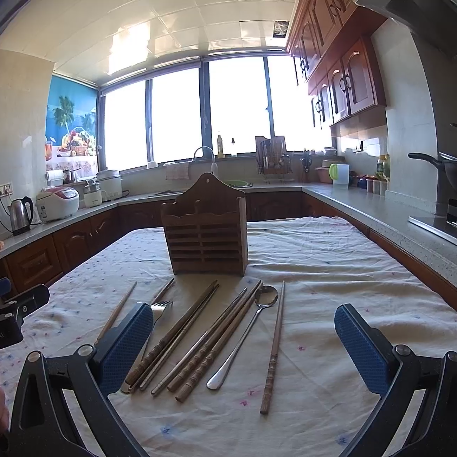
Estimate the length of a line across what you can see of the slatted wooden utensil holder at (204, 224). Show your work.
Actual size ≈ 18.8 cm
Edges: (202, 174), (205, 272)
Apparent size = √((205 - 202)² + (272 - 174)²) = 98 px
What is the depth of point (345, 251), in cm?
44.4
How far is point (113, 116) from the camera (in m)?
1.92
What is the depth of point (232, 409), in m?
0.14
